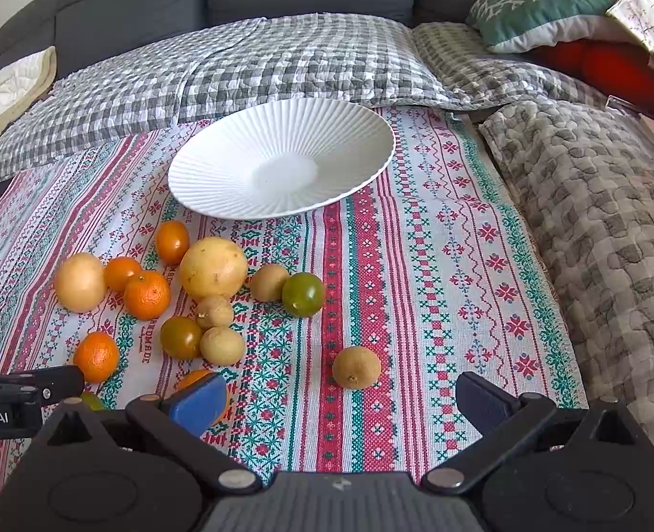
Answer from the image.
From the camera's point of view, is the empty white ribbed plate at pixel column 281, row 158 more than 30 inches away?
no
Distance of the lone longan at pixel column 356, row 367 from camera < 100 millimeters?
no
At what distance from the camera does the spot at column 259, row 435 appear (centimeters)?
18.2 centimeters
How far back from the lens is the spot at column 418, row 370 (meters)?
0.205 meters
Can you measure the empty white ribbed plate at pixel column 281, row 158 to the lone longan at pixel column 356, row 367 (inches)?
9.7 inches
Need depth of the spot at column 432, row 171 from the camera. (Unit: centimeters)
33.4 centimeters
